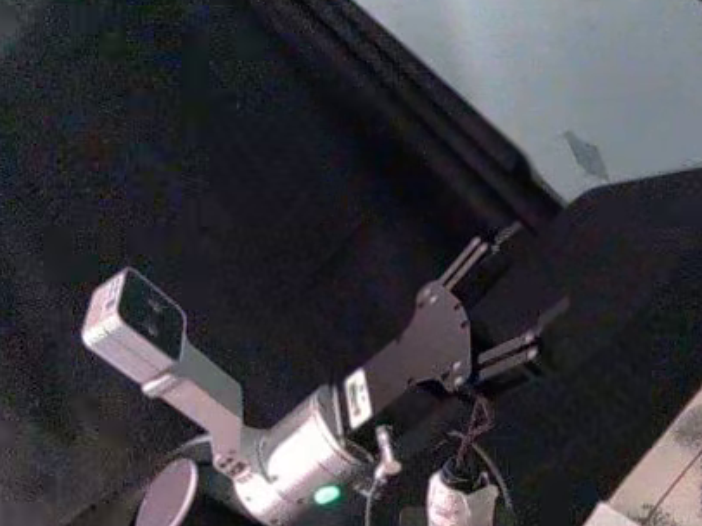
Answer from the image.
Would you say the spot at x=602, y=248 or the spot at x=125, y=78 is farther from the camera? The spot at x=125, y=78.
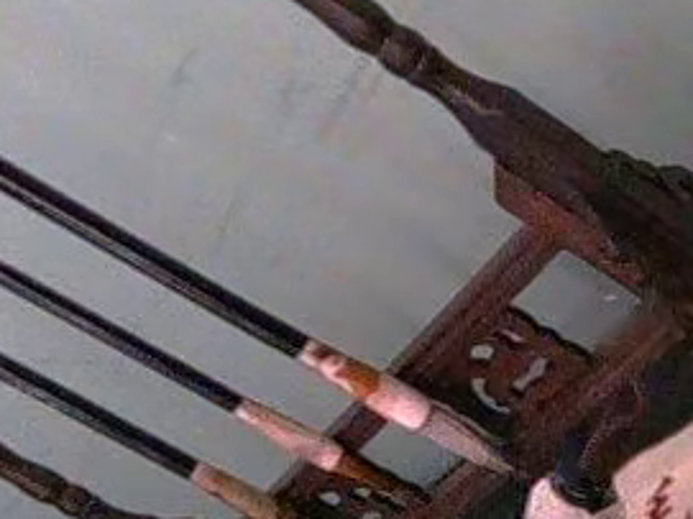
Would you say the spot at x=139, y=310 or the spot at x=661, y=341 is farther from the camera? The spot at x=139, y=310.
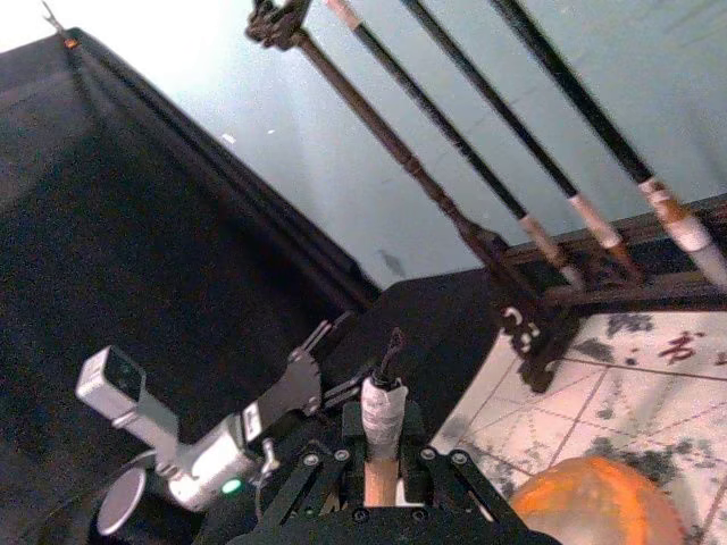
Would you say the spot at x=676, y=105 or the spot at x=323, y=487 is farther from the camera? The spot at x=676, y=105.
